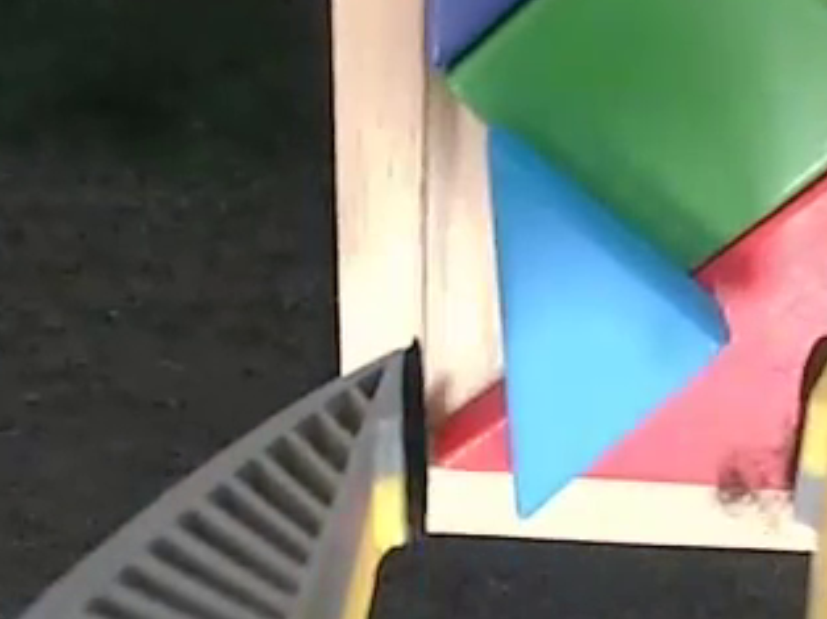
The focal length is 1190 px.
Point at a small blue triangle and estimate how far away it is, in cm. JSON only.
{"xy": [609, 325], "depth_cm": 12.3}
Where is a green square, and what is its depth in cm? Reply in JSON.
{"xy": [686, 67], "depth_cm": 12.6}
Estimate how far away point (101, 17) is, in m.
0.133
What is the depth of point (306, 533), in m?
0.101
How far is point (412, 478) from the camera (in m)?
0.122
